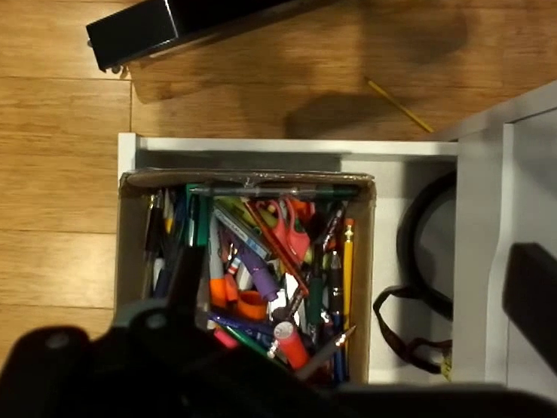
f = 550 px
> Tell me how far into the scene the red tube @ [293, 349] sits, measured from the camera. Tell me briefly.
That's 46.0 centimeters.
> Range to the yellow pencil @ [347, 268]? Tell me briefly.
47.4 centimeters.
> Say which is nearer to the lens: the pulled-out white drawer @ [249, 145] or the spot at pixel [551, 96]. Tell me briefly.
That would be the spot at pixel [551, 96].
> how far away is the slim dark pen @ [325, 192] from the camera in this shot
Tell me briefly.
46.4 centimeters or so.
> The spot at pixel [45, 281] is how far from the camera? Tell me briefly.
Estimated at 98.4 centimeters.
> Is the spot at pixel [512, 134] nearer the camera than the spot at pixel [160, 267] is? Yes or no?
yes
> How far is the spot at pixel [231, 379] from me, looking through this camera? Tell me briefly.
9.0 centimeters from the camera.
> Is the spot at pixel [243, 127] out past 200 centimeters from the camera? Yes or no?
no
